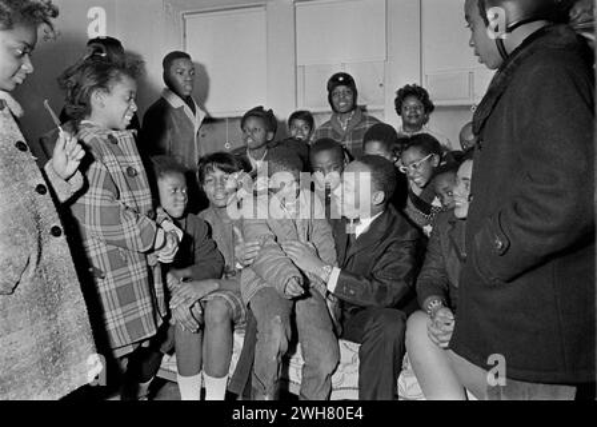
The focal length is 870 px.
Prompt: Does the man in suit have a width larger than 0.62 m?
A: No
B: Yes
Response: A

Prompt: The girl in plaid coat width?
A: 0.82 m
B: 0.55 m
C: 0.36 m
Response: C

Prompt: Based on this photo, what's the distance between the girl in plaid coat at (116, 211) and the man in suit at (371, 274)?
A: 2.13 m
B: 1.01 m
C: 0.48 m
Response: B

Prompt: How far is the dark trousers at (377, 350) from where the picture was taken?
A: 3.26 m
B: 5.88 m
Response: A

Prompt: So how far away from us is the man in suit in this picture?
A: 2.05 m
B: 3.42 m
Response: B

